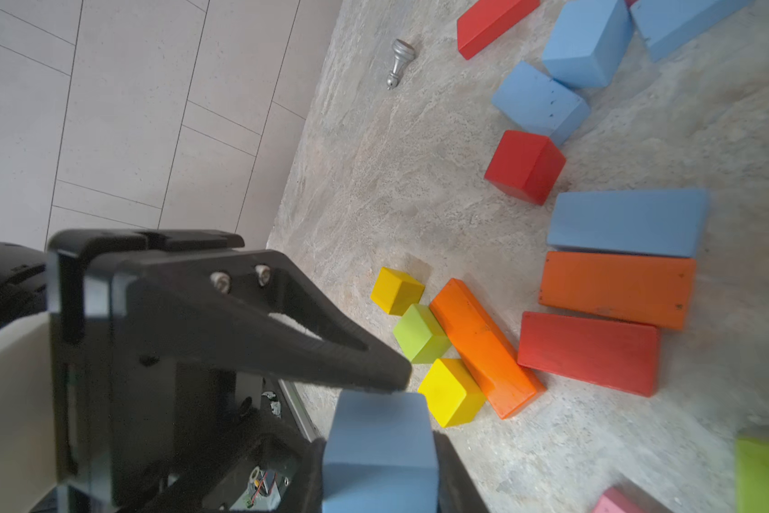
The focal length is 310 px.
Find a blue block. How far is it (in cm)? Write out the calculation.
Location: (379, 486)
Endpoints: (323, 460), (437, 460)
Size in pixels = 437 - 323 = 114 px
Real size: about 2.8 cm
Distance = focal length * real size / size in pixels = 310 * 2.8 / 114 = 7.6 cm
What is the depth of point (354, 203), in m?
0.38
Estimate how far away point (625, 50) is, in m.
0.18
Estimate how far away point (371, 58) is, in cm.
40.3
